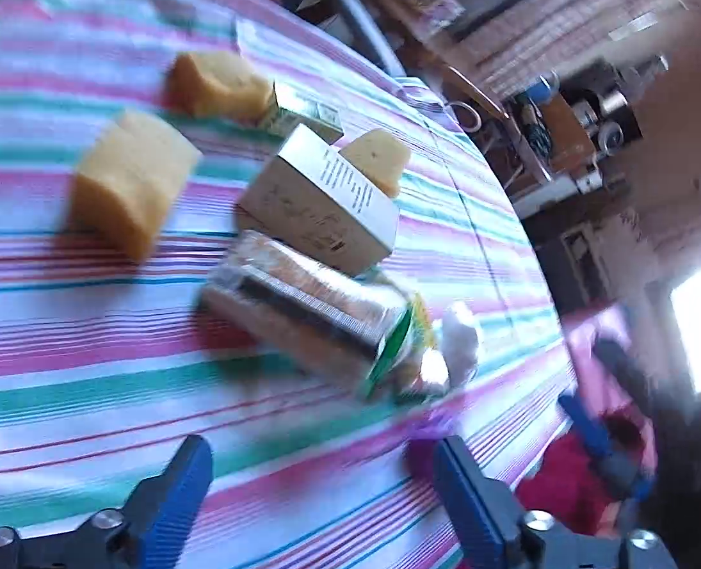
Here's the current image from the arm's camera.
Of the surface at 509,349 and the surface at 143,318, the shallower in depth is the surface at 143,318.
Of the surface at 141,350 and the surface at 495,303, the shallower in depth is the surface at 141,350.
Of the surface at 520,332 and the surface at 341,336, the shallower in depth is the surface at 341,336.
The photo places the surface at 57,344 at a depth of 137mm.
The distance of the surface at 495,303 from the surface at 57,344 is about 457mm.
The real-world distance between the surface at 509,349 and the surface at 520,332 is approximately 64mm.
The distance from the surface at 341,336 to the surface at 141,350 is 97mm.
